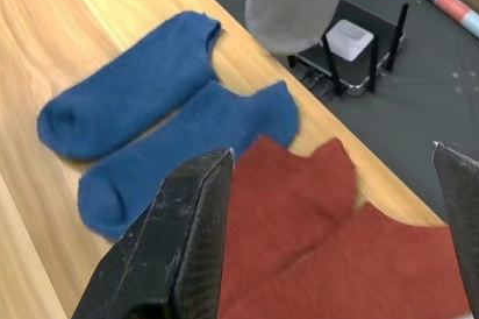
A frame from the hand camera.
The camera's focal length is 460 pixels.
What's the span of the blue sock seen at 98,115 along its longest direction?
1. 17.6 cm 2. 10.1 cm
1. 17.6 cm
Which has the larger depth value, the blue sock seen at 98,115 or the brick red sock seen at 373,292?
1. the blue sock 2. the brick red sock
1. the blue sock
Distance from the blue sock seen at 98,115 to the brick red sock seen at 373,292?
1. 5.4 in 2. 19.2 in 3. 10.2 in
3. 10.2 in
